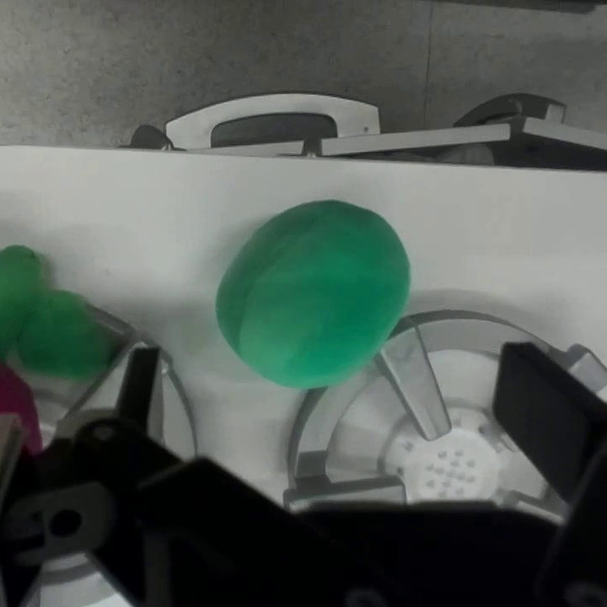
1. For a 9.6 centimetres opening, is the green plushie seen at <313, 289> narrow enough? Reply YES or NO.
YES.
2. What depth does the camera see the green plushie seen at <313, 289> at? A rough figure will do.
In camera coordinates, the green plushie seen at <313, 289> has a depth of 0.20 metres.
